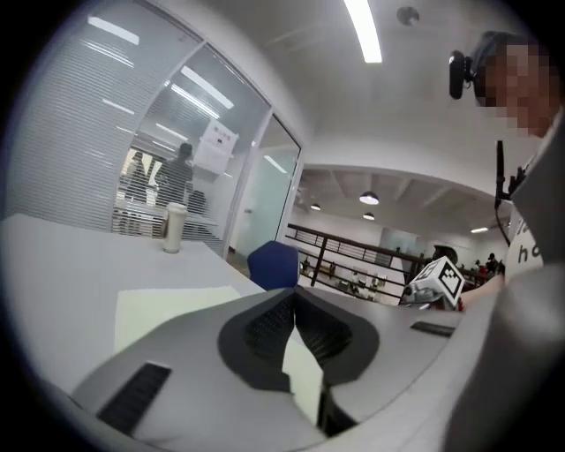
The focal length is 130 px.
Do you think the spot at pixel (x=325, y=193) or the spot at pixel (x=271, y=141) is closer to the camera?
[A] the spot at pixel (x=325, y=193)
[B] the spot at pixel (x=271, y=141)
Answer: B
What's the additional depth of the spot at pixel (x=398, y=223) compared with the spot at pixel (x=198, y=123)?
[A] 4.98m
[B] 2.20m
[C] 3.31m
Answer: C
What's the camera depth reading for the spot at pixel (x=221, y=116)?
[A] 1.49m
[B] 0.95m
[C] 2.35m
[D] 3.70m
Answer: B
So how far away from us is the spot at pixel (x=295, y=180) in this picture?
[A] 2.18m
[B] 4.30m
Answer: A
